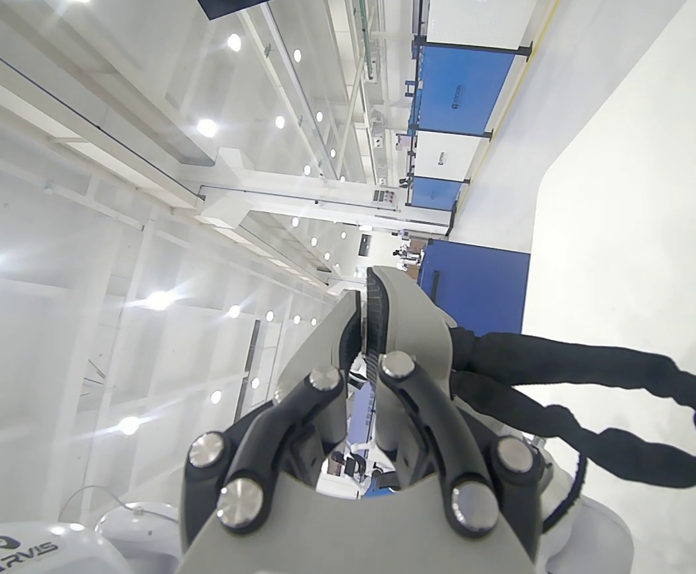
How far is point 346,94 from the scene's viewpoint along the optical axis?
5.694m

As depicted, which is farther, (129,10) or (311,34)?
(311,34)

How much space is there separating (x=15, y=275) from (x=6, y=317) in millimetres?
339

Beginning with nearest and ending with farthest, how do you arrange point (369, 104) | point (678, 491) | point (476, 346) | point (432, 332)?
point (432, 332) < point (476, 346) < point (678, 491) < point (369, 104)

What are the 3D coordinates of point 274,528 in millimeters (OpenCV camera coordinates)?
(-13, 44, 56)

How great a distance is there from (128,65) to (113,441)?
368.4 cm

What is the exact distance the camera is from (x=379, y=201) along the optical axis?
14.660ft

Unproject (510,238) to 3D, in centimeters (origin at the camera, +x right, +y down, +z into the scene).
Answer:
(146.2, -44.3, 285.5)

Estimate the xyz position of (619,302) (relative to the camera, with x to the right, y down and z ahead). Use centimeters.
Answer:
(34.1, 1.9, 39.0)

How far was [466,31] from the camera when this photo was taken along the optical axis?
2.896 m

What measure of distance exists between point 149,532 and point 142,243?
354.5cm

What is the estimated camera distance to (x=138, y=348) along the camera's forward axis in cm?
337.0

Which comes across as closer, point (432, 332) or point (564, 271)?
point (432, 332)

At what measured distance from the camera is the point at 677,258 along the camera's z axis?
1.010ft

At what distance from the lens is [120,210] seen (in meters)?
3.058

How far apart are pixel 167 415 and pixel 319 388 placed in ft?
14.992

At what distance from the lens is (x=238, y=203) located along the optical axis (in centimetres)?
393.8

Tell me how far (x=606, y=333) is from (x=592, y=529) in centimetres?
27.1

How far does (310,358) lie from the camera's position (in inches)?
3.84

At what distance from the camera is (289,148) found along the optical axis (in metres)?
5.237

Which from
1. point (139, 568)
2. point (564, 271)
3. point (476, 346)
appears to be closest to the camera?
point (476, 346)

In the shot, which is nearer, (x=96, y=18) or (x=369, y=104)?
(x=96, y=18)

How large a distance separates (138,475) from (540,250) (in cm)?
455.3
